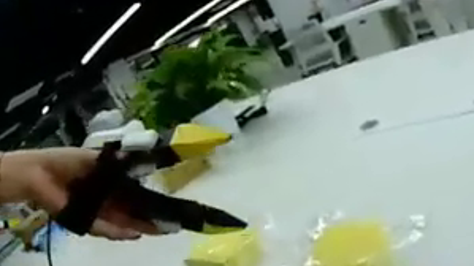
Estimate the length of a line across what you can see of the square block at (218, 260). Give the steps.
Real size ≈ 9.6 cm
Endpoints: (186, 260), (260, 260)
Apparent size = 260 - 186 = 74 px
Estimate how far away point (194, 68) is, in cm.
80.9
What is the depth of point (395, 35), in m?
2.783
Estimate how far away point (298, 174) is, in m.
0.575
